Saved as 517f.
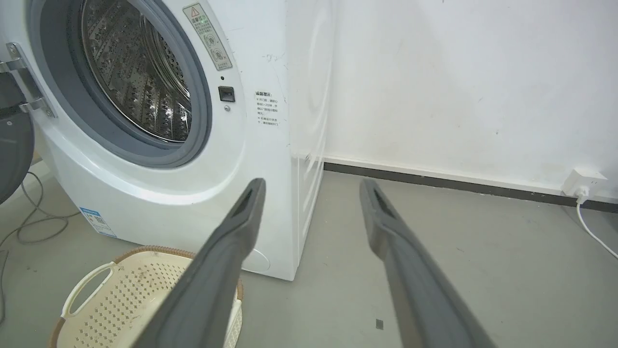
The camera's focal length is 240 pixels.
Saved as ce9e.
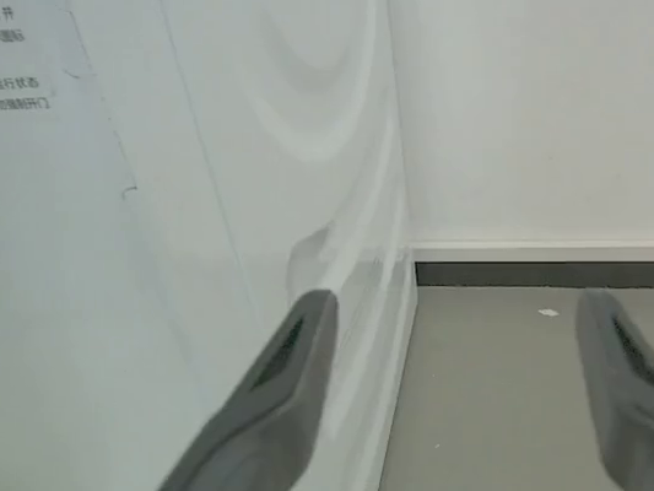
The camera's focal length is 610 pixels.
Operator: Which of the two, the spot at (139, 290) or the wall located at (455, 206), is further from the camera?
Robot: The wall located at (455, 206), it's more distant.
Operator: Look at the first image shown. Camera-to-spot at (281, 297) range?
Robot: Approximately 58.6 cm.
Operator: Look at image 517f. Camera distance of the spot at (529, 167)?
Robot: 81.0 cm, roughly.
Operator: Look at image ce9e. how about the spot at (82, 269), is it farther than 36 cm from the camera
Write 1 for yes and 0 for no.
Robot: 0
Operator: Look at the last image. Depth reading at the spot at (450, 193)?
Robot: Roughly 75.1 cm from the viewpoint.
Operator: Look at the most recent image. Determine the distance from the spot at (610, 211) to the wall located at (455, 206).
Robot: Somewhere around 19.4 cm.
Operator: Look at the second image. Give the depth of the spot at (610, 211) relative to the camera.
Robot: I'd estimate 70.4 cm.
